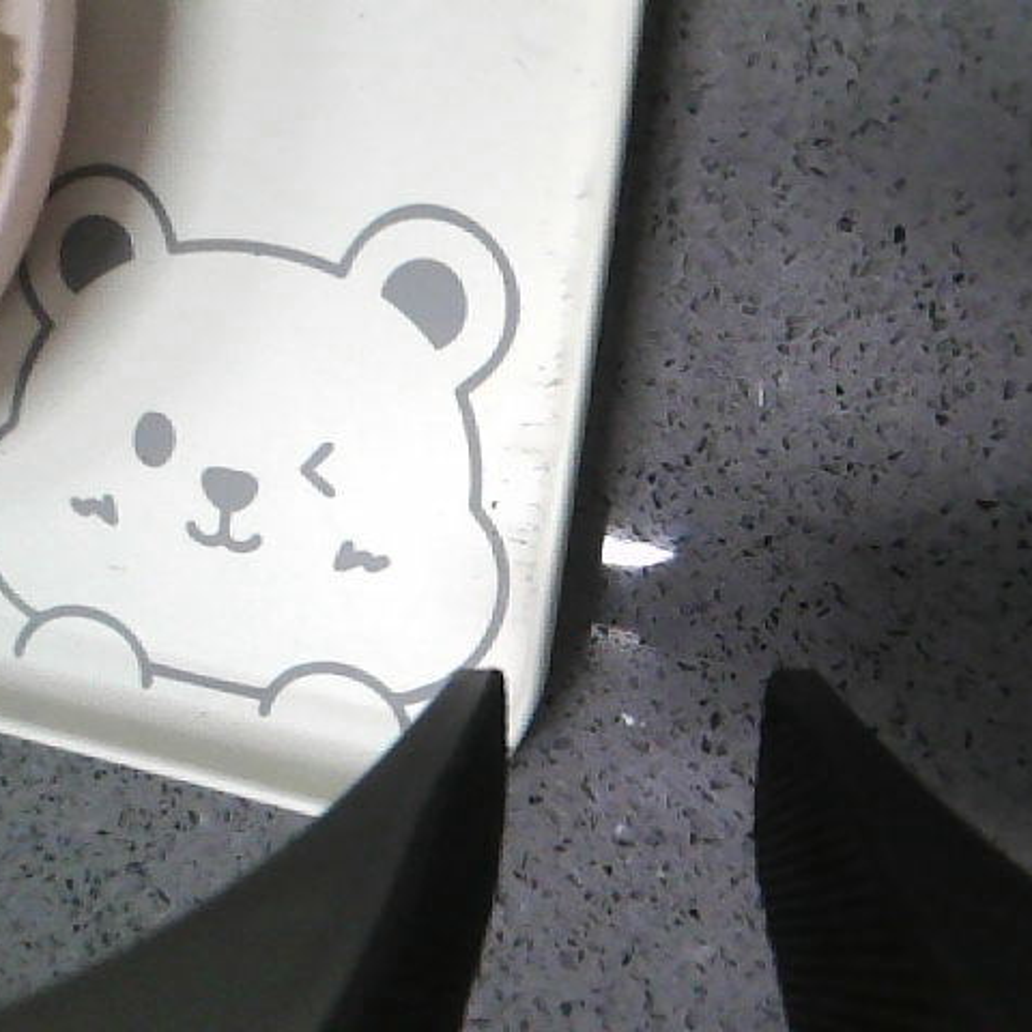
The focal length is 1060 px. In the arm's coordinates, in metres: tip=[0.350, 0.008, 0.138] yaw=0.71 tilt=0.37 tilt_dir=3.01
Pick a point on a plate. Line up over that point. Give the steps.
Plate: at (5, 216)
Spot straight below the gripper: (730, 614)
Error right in the image ≈ -0.123 m
Error up in the image ≈ 0.066 m
Image right, in the arm's axes = (cos(yaw), sin(yaw)) = (cos(0.71), sin(0.71)) = (0.758, 0.652)
Image up, in the arm's axes = (-sin(yaw), cos(yaw)) = (-0.652, 0.758)
Move = error right × image right + error up × image up = -0.123 × (0.758, 0.652) + 0.066 × (-0.652, 0.758) = (-0.136, -0.030) m
Target = tip + move = (0.350, 0.008) + (-0.136, -0.030) = (0.214, -0.022) m
Distance to move = √((-0.136)² + (-0.030)²) = 0.139 m
Already lined up (within 0.02 m)? 0.139 ≥ 0.02, so no
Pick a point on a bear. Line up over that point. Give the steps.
Bear: at (231, 467)
Spot straight below the gripper: (730, 614)
Error right in the image ≈ -0.097 m
Error up in the image ≈ 0.022 m
Image right, in the arm's axes = (cos(yaw), sin(yaw)) = (cos(0.71), sin(0.71)) = (0.758, 0.652)
Image up, in the arm's axes = (-sin(yaw), cos(yaw)) = (-0.652, 0.758)
Move = error right × image right + error up × image up = -0.097 × (0.758, 0.652) + 0.022 × (-0.652, 0.758) = (-0.088, -0.047) m
Target = tip + move = (0.350, 0.008) + (-0.088, -0.047) = (0.262, -0.039) m
Distance to move = √((-0.088)² + (-0.047)²) = 0.100 m
Already lined up (within 0.02 m)? 0.100 ≥ 0.02, so no
